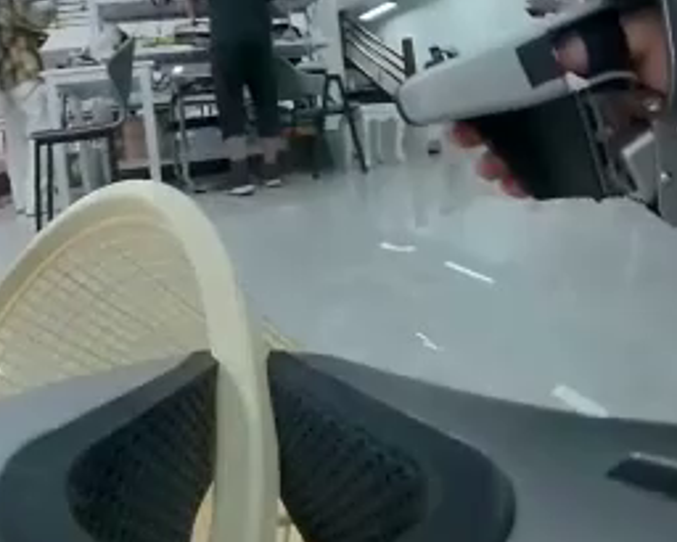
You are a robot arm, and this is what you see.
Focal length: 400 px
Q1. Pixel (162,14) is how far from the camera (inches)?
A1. 98.0 in

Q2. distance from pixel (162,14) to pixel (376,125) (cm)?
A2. 192.4 cm

